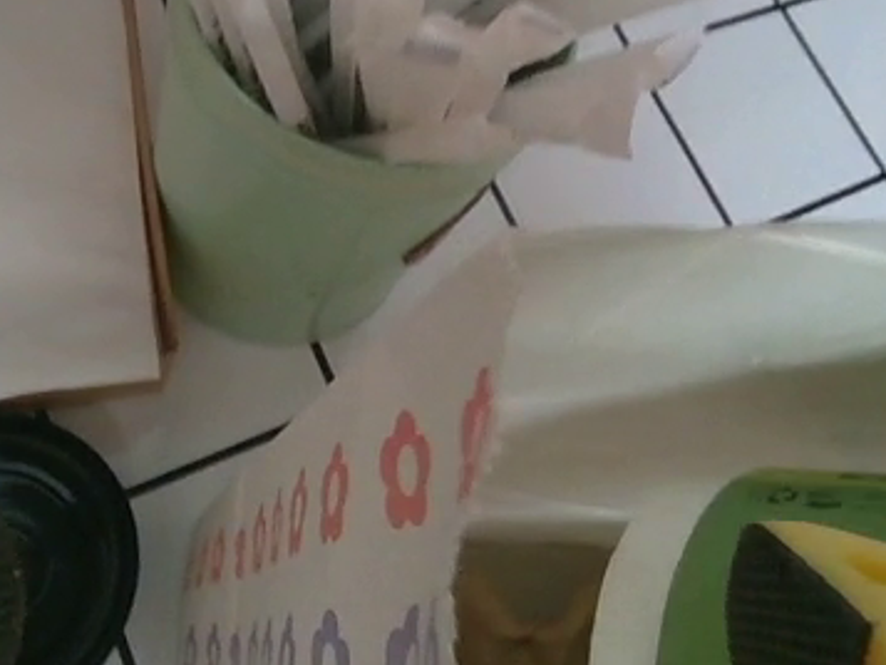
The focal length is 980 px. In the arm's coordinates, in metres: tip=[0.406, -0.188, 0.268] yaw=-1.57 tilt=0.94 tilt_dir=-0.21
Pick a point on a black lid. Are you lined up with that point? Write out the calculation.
Black lid: at (21, 470)
Spot straight below the gripper: (153, 645)
Gap right in the image: about -0.047 m
Gap up in the image: about 0.048 m
Image right, in the arm's axes = (cos(yaw), sin(yaw)) = (cos(-1.57), sin(-1.57)) = (0.001, -1.000)
Image up, in the arm's axes = (-sin(yaw), cos(yaw)) = (1.000, 0.001)
Move = gap right * image right + gap up * image up = -0.047 * (0.001, -1.000) + 0.048 * (1.000, 0.001) = (0.048, 0.047) m
Goal = tip + move = (0.406, -0.188) + (0.048, 0.047) = (0.454, -0.141) m
Distance to move = sqrt(0.048^2 + 0.047^2) = 0.067 m
Lined up (within 0.02 m)? 0.067 >= 0.02, so no
